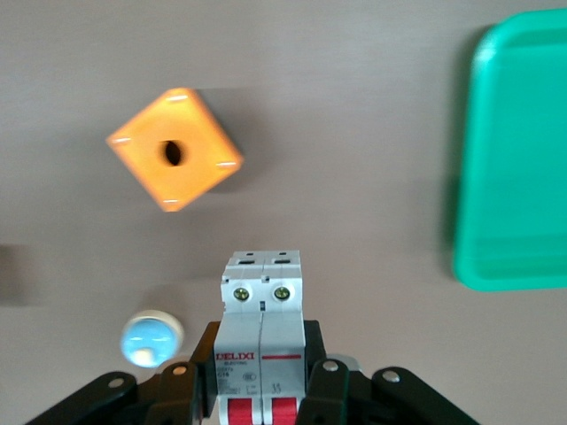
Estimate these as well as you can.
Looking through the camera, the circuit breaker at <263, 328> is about 14.0 centimetres away.
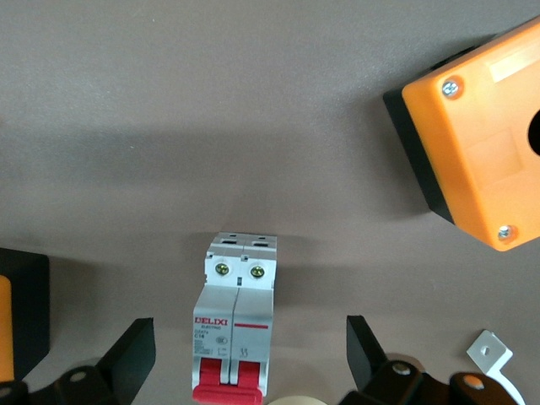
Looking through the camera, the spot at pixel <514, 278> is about 20.4 centimetres away.
